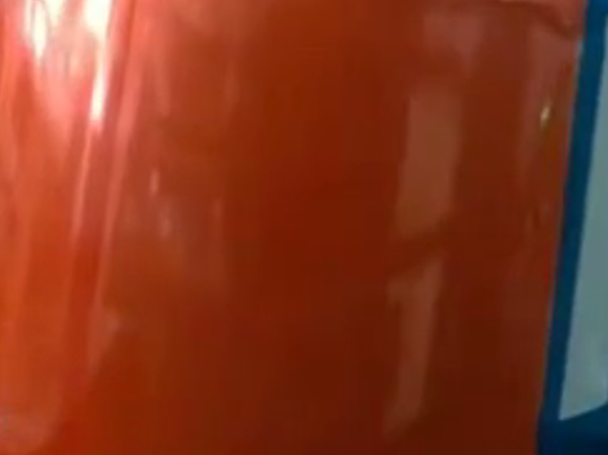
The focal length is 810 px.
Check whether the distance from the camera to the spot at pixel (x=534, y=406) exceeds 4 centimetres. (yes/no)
Yes.
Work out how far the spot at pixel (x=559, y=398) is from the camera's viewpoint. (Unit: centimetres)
Approximately 7 centimetres.
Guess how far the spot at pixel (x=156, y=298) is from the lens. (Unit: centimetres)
Approximately 6 centimetres.
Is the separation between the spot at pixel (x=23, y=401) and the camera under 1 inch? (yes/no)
No.
